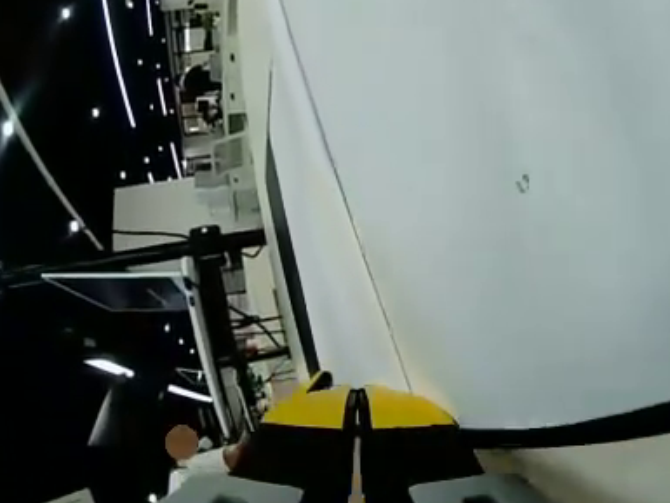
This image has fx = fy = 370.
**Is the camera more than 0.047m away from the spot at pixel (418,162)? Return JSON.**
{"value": true}

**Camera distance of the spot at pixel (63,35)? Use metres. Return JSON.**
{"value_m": 2.830}

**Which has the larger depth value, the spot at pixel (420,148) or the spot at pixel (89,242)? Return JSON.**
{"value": "spot at pixel (89,242)"}

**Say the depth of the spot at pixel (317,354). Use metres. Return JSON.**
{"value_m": 0.289}

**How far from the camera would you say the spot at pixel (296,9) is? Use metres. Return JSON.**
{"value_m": 0.153}

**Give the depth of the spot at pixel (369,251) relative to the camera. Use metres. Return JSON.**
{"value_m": 0.112}

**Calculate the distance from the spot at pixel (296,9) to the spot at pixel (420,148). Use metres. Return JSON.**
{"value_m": 0.134}

